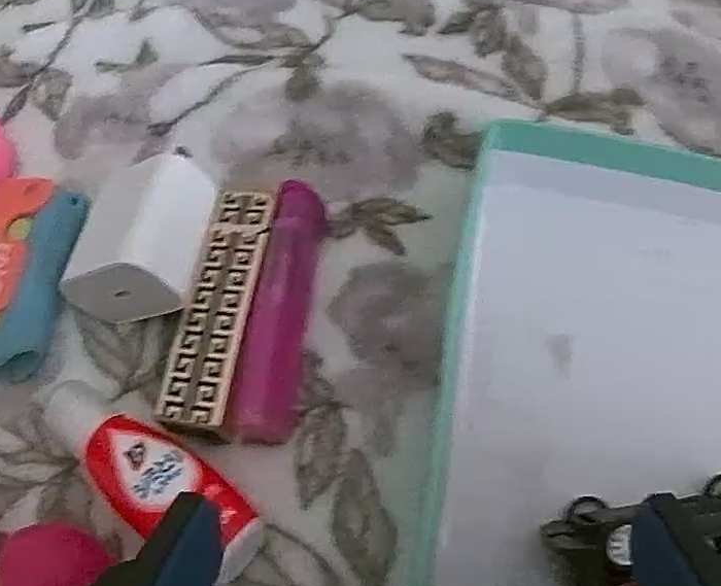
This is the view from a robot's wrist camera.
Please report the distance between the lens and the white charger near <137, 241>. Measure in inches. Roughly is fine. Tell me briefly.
I'd estimate 7 inches.
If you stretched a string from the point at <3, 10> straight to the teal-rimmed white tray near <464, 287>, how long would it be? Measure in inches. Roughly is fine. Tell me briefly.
That's roughly 13 inches.
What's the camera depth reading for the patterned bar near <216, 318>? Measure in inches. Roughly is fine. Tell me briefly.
The depth is 7 inches.
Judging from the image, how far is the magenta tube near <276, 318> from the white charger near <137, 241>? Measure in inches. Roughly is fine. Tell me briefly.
They're about 2 inches apart.
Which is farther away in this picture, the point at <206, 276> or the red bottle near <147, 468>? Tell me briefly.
The point at <206, 276>, by depth.
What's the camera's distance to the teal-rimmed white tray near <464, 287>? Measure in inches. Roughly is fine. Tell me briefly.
7 inches, roughly.
